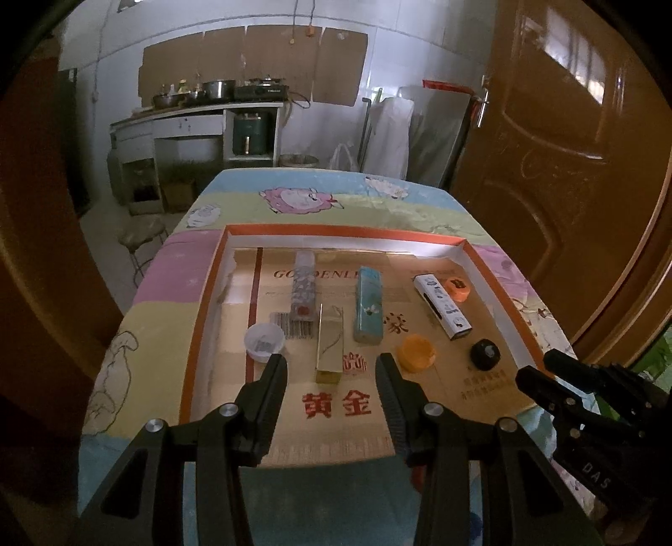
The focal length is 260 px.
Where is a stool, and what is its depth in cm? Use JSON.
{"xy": [140, 234], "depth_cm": 90.6}
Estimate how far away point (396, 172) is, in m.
1.295
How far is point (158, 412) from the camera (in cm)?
13.8
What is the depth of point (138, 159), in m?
1.203
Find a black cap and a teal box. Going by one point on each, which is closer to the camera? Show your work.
Black cap: at (484, 354), depth ≈ 20.2 cm
Teal box: at (368, 304), depth ≈ 22.4 cm
Depths: 20.2 < 22.4
Answer: black cap
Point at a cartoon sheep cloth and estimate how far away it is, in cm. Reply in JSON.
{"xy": [303, 197], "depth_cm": 40.5}
